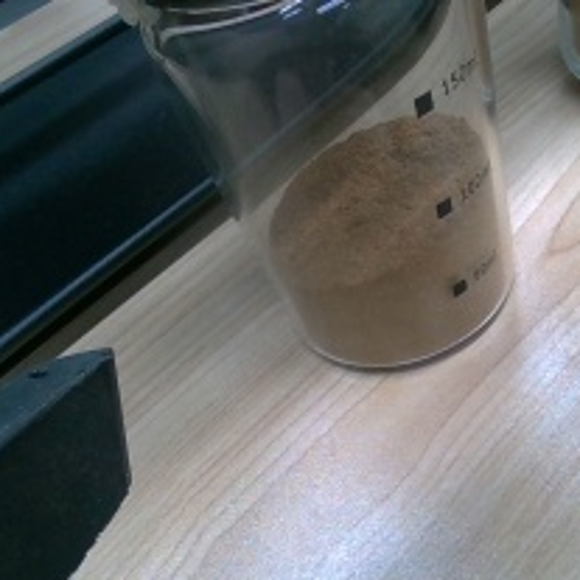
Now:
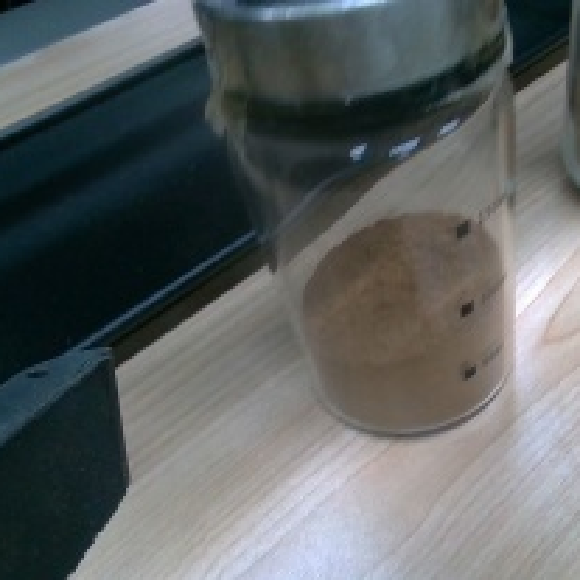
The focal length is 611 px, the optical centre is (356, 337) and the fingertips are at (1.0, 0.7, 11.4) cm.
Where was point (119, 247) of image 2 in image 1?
[87, 205]
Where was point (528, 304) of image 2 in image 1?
[528, 215]
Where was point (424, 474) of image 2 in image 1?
[420, 409]
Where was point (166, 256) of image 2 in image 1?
[135, 208]
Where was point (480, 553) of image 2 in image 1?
[485, 490]
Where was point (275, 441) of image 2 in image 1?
[257, 388]
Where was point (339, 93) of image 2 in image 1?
out of view
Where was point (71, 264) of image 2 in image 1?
[40, 227]
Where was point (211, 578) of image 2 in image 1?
[191, 540]
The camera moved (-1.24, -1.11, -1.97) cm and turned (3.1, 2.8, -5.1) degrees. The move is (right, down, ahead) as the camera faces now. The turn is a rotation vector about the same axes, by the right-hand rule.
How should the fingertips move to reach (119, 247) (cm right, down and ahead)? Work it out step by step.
In image 1: (87, 205)
Lens distortion: small
With the camera's turn undone = (87, 205) rotated by (-3.1, -2.8, 5.1) degrees = (65, 212)
Parallax in x = 65 − 119 = -54 px
Pixels from centre = 65 − 356 = -291 px
Depth = (focal length × move right − pixels from centre × move ahead) / parallax = (611 × (-1.24) − (-291) × (-1.97)) / (-54) = (-757.64 − 573.27) / (-54) = -1330.91 / (-54) = 24.6 cm
Right of the camera = (x − centre x) × depth / focal length = (119 − 356) × 24.6 / 611 = -9.5 cm
Down from the camera = (y − centre y) × depth / focal length = (247 − 337) × 24.6 / 611 = -3.6 cm
From the fingertips = (right, down, depth) − fingertips = (-9.5, -3.6, 24.6) − (1.0, 0.7, 11.4) = (-10.5, -4.3, 13.2) cm
Would closing now pinch that exact spot? no
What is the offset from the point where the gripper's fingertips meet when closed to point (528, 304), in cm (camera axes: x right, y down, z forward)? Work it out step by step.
In image 1: (528, 215)
Lens distortion: small
With the camera's turn undone = (528, 215) rotated by (-3.1, -2.8, 5.1) degrees = (503, 264)
Parallax in y = 264 − 304 = -40 px
Pixels from centre = 264 − 337 = -73 px
Depth = (focal length × move down − pixels from centre × move ahead) / parallax = (611 × (-1.11) − (-73) × (-1.97)) / (-40) = (-678.21 − 143.81) / (-40) = -822.02 / (-40) = 20.6 cm
Right of the camera = (x − centre x) × depth / focal length = (528 − 356) × 20.6 / 611 = 5.8 cm
Down from the camera = (y − centre y) × depth / focal length = (304 − 337) × 20.6 / 611 = -1.1 cm
From the fingertips = (right, down, depth) − fingertips = (5.8, -1.1, 20.6) − (1.0, 0.7, 11.4) = (4.8, -1.8, 9.2) cm
Would closing now pinch that exact spot? no
